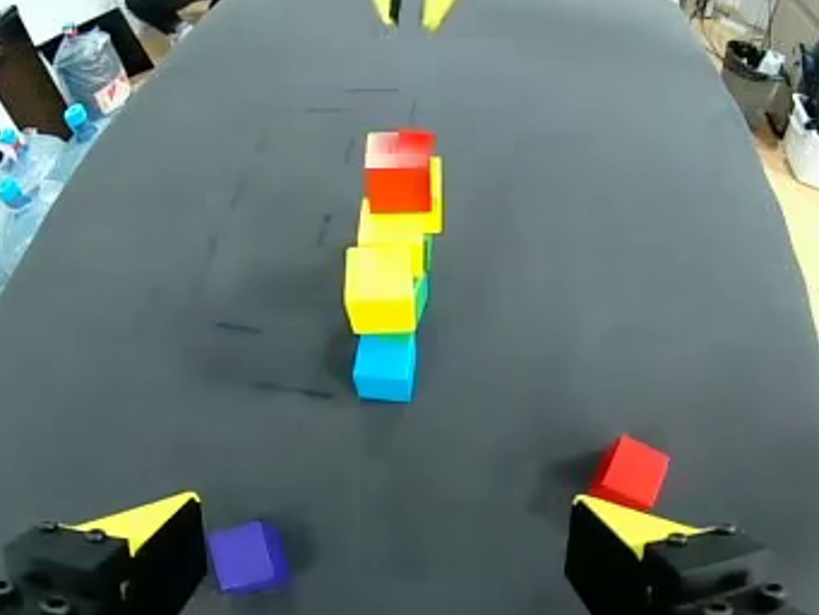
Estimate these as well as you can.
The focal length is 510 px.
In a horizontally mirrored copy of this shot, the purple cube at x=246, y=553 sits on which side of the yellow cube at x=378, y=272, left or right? Right.
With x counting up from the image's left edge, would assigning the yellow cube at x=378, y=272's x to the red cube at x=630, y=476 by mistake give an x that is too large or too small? Too small.
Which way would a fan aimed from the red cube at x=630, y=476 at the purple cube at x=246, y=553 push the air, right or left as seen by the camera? Left.
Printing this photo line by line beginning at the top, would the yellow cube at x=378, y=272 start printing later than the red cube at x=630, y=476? No.
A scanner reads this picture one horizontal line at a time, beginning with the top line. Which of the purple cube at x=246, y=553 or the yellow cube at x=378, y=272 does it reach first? The yellow cube.
